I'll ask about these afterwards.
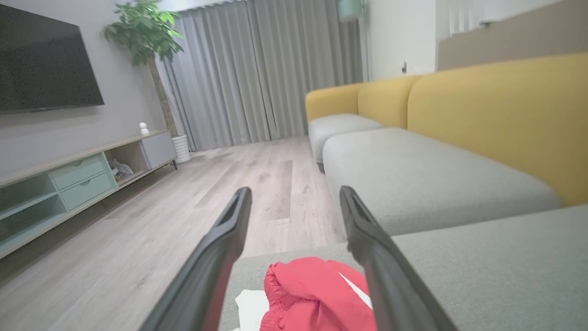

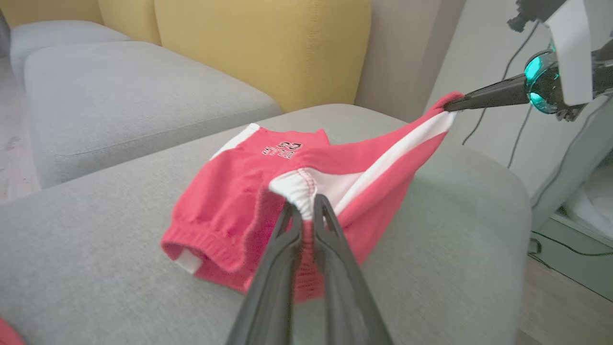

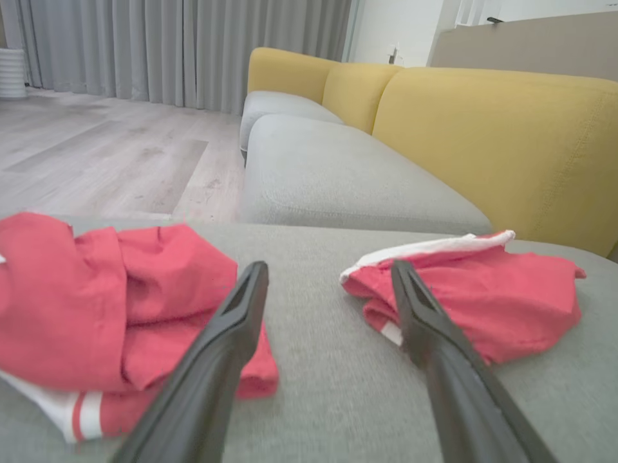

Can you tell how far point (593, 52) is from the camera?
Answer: roughly 0.85 m
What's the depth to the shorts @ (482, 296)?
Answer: roughly 0.23 m
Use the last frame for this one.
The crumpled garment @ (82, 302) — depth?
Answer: roughly 0.18 m
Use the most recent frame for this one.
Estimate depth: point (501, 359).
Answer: roughly 0.21 m
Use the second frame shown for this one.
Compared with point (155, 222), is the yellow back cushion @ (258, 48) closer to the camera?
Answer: no
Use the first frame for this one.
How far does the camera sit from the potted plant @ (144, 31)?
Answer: roughly 2.42 m
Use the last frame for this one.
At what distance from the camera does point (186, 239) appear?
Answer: roughly 0.23 m
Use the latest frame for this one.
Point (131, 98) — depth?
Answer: roughly 3.23 m
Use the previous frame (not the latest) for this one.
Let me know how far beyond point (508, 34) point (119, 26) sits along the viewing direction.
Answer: roughly 0.83 m
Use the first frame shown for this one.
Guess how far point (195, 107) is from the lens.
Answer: roughly 3.54 m
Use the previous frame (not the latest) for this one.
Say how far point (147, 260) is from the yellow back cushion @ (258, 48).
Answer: roughly 0.73 m
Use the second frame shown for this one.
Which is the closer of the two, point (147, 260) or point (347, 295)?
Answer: point (347, 295)
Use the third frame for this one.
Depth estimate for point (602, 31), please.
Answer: roughly 0.83 m
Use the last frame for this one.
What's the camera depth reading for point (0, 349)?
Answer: roughly 0.16 m
